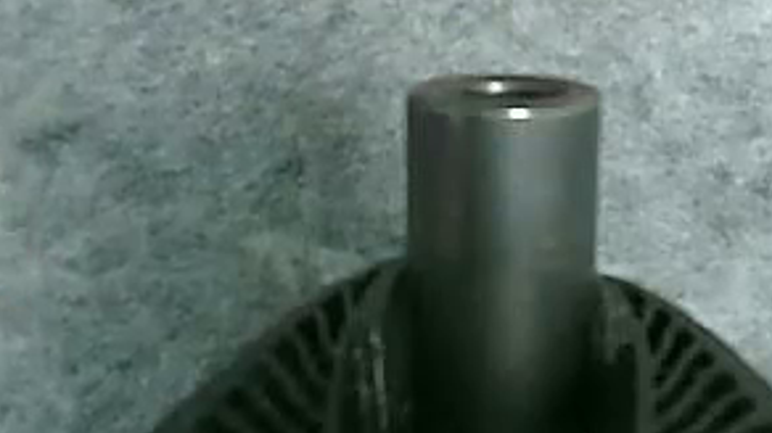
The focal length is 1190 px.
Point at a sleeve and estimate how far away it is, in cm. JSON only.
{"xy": [506, 204], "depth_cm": 11.2}
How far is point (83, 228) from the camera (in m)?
0.194
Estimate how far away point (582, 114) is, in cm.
11.6
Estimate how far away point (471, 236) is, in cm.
11.3
